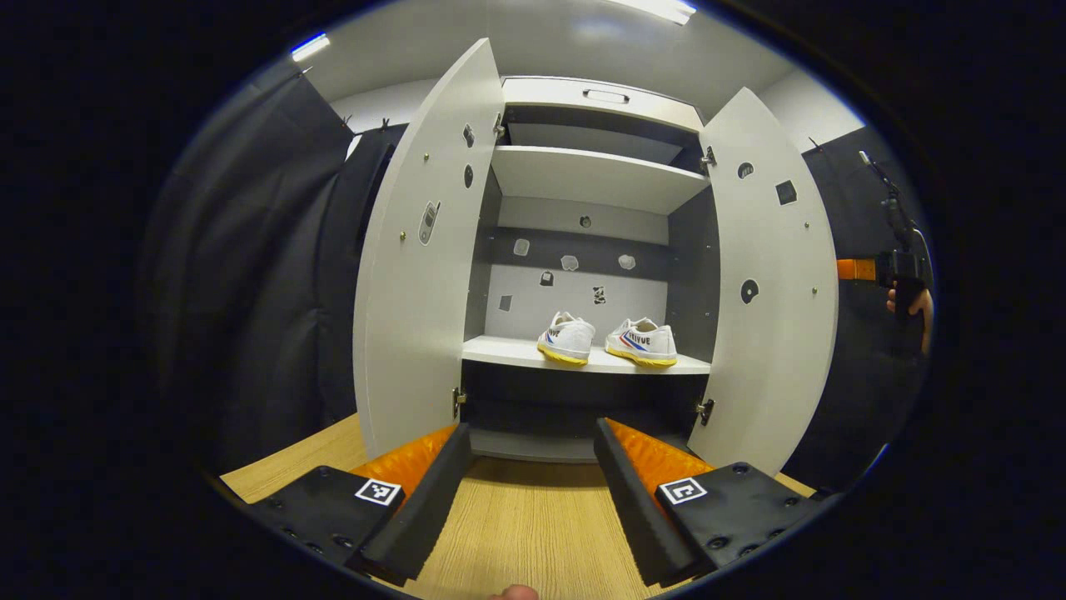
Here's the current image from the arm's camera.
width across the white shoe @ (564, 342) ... 0.077 meters.
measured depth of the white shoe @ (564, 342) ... 0.396 meters.
